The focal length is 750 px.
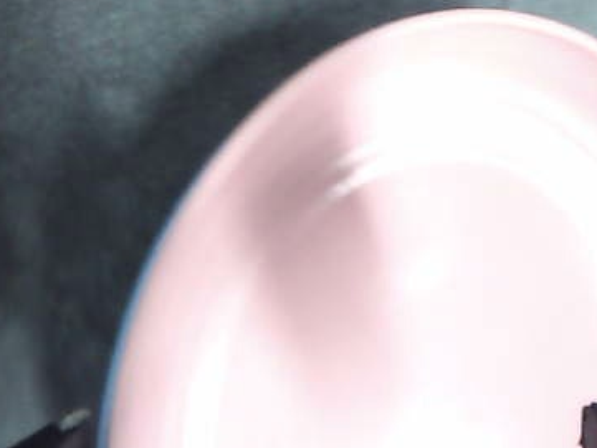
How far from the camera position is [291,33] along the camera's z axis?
19.5 cm

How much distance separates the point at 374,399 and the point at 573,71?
0.332 feet

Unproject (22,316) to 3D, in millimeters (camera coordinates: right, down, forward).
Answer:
(-58, 20, 162)

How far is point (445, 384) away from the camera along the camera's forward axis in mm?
197

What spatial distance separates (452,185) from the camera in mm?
200

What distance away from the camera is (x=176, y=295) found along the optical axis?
0.152m

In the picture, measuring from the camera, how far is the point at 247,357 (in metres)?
0.170

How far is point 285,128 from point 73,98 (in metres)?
0.048

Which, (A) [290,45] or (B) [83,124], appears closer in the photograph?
(B) [83,124]

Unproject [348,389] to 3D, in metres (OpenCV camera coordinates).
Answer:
(0.012, 0.041, 0.183)

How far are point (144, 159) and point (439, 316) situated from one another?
0.280 ft

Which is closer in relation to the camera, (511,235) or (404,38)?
(404,38)

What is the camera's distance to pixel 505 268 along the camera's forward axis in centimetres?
20.8

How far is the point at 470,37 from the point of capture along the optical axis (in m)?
0.178

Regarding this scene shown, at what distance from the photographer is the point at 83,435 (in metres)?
0.122

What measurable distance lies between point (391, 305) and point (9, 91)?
0.101 meters

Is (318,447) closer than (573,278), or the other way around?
(318,447)

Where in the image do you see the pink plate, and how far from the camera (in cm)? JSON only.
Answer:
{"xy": [457, 333], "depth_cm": 19.9}
